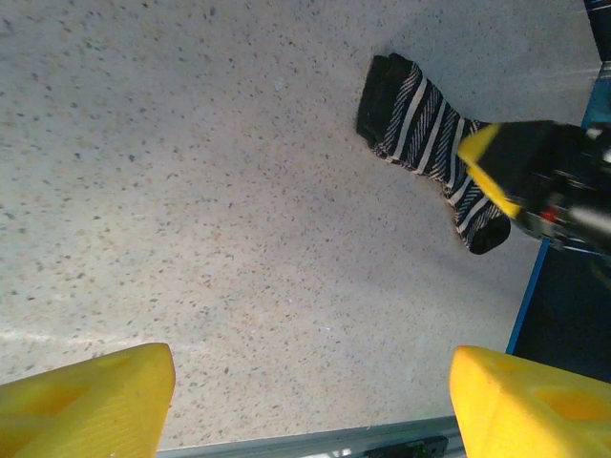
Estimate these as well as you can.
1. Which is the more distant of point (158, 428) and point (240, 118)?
point (240, 118)
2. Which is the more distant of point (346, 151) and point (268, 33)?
point (346, 151)
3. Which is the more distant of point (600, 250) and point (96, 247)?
point (600, 250)
